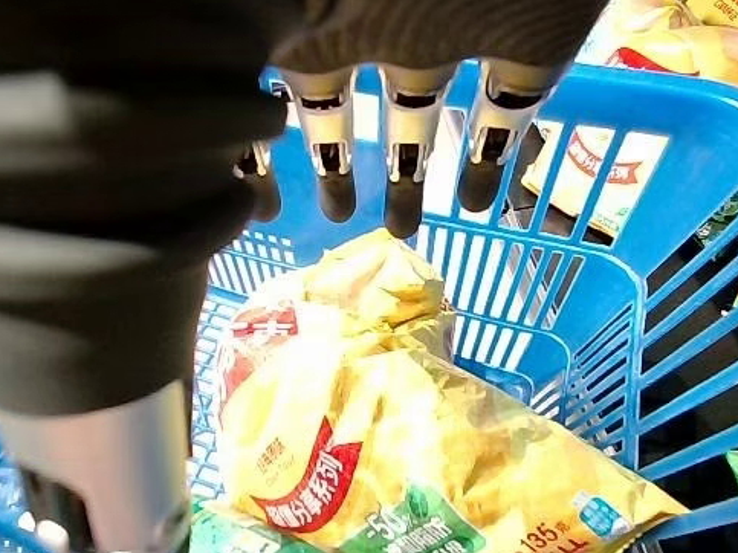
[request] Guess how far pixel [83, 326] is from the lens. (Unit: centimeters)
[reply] roughly 5.9 centimeters
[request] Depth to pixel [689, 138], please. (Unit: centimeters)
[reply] roughly 21.5 centimeters
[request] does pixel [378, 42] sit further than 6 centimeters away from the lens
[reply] yes
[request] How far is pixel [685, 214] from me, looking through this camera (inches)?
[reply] roughly 8.8 inches
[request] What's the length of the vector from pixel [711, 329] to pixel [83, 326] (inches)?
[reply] roughly 7.8 inches
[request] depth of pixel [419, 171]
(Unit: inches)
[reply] roughly 6.7 inches
